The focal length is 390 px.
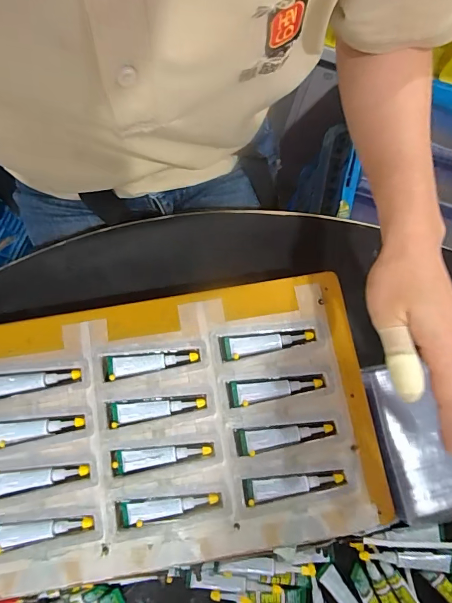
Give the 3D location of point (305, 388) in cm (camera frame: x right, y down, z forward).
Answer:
(7.4, 8.0, 37.8)

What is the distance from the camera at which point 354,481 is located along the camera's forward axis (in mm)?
366

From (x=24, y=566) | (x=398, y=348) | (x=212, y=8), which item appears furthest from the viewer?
(x=24, y=566)

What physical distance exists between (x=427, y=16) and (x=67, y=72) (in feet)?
0.806

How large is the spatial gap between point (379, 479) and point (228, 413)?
5.72 inches

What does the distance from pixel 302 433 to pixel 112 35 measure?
1.118 feet

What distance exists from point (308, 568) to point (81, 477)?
0.222 metres

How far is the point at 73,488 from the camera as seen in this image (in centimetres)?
35.3

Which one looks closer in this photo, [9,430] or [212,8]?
[212,8]

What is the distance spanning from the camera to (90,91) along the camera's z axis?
0.206 meters

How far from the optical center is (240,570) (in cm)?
37.6

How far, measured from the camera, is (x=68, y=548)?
0.349 meters

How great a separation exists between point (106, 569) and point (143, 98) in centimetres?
37.2

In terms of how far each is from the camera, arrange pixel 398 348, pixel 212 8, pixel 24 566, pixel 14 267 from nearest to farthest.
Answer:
pixel 212 8
pixel 398 348
pixel 24 566
pixel 14 267

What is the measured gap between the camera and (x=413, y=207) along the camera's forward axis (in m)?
0.281

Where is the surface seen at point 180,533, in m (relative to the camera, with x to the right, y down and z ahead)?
(-0.040, 0.197, 0.353)

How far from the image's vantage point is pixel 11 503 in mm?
351

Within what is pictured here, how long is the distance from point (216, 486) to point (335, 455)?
0.362 ft

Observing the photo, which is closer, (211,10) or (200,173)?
(211,10)

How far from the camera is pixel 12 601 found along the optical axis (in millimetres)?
353

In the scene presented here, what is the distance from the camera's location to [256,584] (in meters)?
0.379

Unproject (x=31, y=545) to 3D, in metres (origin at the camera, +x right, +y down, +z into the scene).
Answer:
(-0.168, 0.207, 0.348)

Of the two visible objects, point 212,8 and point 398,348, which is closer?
point 212,8
